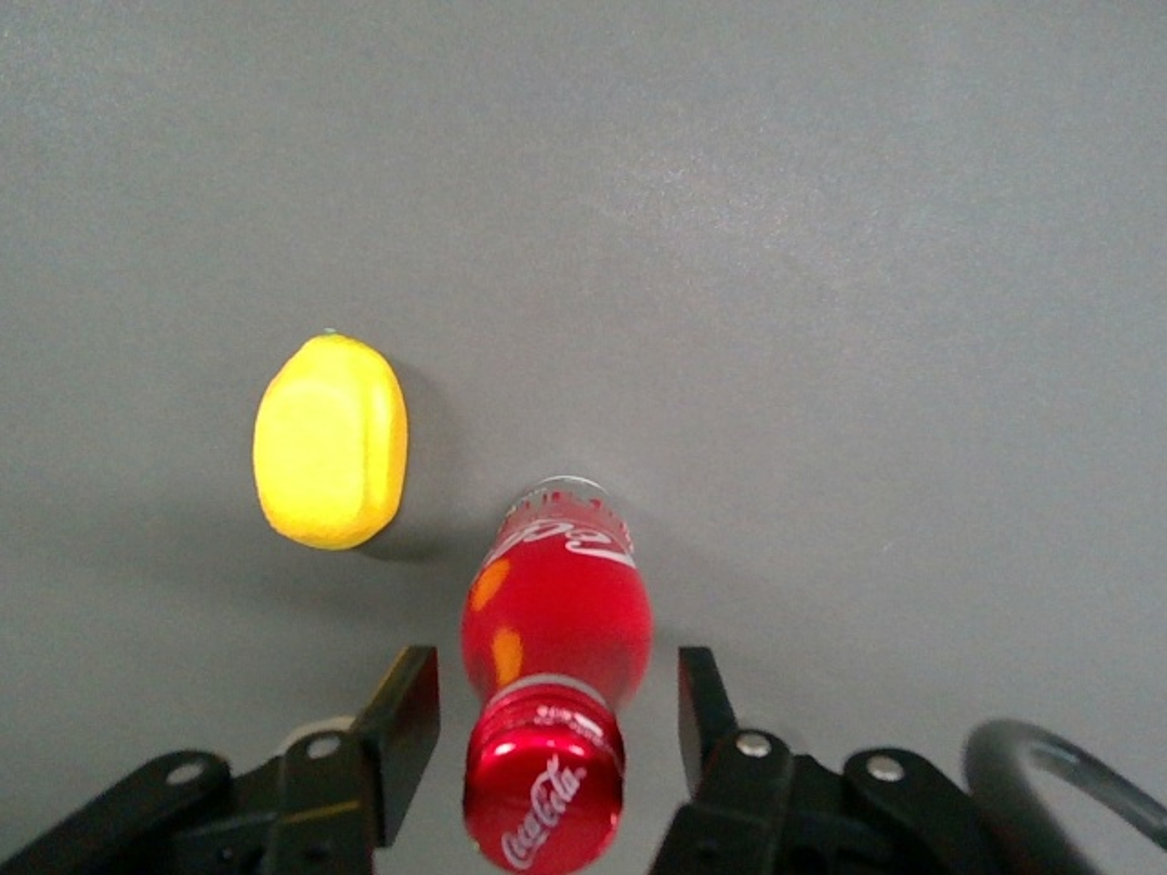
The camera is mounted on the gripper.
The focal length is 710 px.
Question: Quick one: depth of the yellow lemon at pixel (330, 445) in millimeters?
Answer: 245 millimetres

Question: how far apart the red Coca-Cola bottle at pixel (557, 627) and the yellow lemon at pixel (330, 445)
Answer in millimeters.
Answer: 134 millimetres

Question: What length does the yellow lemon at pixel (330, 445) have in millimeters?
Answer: 78 millimetres

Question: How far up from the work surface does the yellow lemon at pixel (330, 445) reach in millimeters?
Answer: 43 millimetres

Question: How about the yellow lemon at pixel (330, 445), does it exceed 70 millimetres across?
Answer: No

